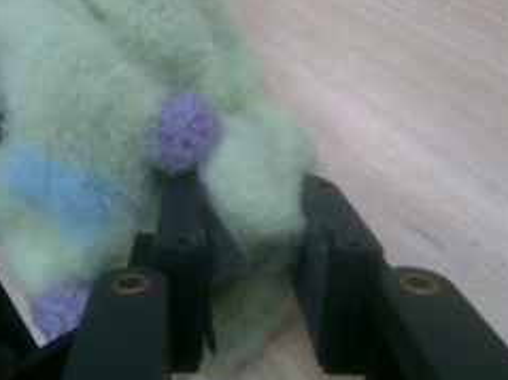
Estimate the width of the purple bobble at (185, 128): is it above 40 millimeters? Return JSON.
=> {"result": false}
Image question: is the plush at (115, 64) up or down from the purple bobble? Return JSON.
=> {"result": "up"}
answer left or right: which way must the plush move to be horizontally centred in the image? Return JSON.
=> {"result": "right"}
